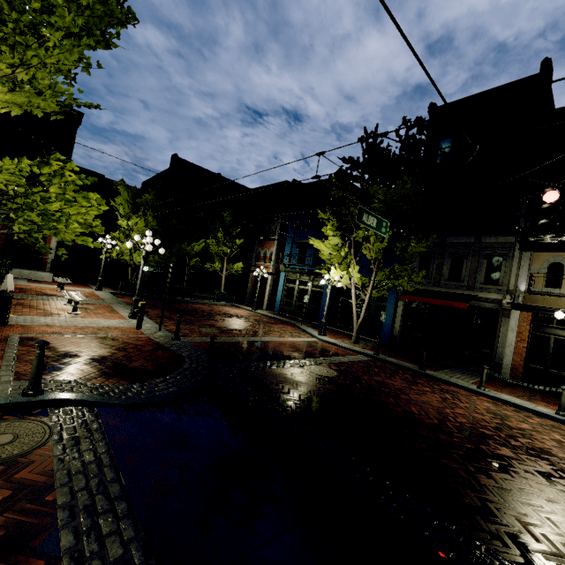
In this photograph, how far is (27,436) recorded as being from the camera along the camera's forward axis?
372 cm

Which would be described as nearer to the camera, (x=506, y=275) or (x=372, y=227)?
(x=372, y=227)

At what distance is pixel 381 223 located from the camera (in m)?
8.48

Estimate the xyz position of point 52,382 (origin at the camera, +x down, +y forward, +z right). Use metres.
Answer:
(1.78, 5.02, -4.08)

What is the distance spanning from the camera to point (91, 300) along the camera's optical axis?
46.8 feet

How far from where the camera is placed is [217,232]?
2362 centimetres

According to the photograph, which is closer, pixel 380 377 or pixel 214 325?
pixel 380 377

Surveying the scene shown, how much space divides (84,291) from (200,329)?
9726 millimetres

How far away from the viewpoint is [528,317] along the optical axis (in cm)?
1237

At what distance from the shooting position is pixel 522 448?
6.01 m

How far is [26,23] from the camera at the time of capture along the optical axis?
377cm

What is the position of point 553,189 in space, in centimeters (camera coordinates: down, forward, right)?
(-170, 515, 495)

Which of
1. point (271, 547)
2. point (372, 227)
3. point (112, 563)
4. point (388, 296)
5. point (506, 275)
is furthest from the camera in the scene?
point (388, 296)

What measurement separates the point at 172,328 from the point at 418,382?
31.4 feet

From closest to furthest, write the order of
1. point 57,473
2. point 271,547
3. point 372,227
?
point 271,547, point 57,473, point 372,227

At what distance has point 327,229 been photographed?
14.2m

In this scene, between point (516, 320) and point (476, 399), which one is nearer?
point (476, 399)

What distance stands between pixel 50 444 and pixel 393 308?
16161 mm

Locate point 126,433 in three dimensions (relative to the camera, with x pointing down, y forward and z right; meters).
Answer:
(2.22, 4.16, -2.29)

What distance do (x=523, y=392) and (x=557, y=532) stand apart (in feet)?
29.5

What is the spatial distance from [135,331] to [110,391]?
485 cm

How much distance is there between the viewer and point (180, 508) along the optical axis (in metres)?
3.02

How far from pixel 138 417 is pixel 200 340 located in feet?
19.4
